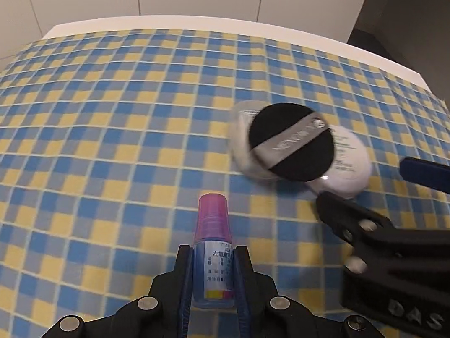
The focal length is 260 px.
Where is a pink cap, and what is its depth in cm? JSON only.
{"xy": [212, 207], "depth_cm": 13.2}
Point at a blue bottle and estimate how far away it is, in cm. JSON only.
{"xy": [212, 243], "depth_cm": 11.5}
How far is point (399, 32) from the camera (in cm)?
105.4
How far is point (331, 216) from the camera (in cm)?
12.9
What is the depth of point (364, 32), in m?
1.287
